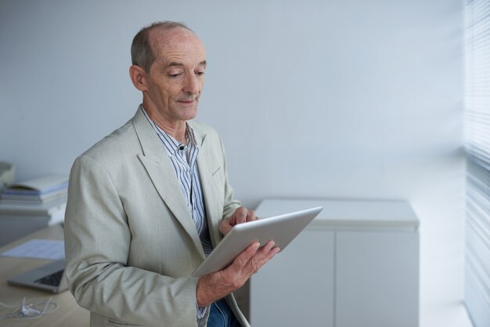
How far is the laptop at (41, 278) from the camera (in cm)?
239.1
